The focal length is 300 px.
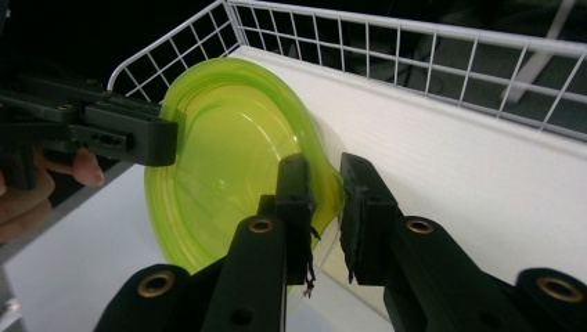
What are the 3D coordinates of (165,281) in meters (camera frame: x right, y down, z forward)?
(-0.024, 0.022, 0.058)

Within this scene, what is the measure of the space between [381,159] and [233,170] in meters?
0.112

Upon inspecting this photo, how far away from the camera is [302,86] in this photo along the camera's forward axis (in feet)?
0.898

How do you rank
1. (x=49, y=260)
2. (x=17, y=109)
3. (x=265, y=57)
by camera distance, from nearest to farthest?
(x=17, y=109), (x=265, y=57), (x=49, y=260)

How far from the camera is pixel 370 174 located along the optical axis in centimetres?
9.0

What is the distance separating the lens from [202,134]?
5.69 inches

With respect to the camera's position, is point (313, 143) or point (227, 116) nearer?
point (313, 143)

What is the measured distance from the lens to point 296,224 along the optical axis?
0.247ft

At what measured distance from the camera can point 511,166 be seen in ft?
0.584

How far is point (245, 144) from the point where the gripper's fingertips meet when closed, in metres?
0.040

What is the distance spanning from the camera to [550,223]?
15.2 centimetres

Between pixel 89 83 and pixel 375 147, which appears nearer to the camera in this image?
pixel 89 83

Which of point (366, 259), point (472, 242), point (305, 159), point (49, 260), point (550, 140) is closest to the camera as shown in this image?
point (366, 259)

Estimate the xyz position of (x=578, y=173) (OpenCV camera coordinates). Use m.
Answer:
(0.159, 0.004, 0.166)

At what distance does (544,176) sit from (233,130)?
17.4 centimetres

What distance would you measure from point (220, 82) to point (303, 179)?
0.073m

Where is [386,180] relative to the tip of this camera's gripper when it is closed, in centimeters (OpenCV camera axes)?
(5.3, 0.1, 8.3)

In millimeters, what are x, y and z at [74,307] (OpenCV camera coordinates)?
(-292, 189, 398)

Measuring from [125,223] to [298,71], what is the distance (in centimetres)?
37.2

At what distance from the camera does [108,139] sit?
0.134 meters

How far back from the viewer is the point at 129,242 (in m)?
0.445

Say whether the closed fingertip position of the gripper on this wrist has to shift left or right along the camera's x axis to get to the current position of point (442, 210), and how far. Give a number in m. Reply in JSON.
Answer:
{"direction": "right", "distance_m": 0.077}

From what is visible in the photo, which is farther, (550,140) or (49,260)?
(49,260)

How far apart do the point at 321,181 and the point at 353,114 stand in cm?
14.3

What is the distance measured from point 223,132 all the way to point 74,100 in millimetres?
86

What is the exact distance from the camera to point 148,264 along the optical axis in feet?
1.359

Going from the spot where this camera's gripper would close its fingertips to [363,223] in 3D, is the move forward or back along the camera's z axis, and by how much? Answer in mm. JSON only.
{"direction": "back", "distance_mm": 37}
